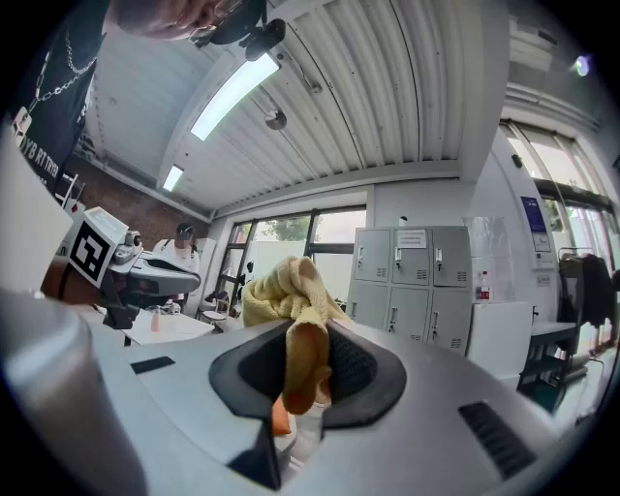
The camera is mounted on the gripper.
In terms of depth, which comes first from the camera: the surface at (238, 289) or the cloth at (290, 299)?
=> the cloth at (290, 299)
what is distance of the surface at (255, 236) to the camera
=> 3.33 m
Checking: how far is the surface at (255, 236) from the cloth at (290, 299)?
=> 3.50 m
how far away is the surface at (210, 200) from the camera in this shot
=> 3.40 m
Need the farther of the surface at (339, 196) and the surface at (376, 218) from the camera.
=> the surface at (339, 196)
